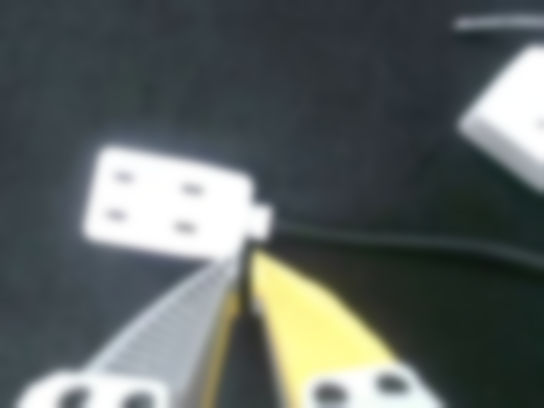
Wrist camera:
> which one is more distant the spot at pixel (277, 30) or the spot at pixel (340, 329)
The farther one is the spot at pixel (277, 30).
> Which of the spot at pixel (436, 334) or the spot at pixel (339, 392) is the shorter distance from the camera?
Going with the spot at pixel (339, 392).
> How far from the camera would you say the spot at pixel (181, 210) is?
Close to 12.3 centimetres.
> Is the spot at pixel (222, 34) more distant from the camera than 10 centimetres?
yes
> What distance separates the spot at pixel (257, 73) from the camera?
Maybe 13.6 centimetres.
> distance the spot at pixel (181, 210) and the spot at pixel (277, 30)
Roughly 7.2 centimetres.
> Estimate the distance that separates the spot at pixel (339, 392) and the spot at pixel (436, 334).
Best guess: 7.6 centimetres.
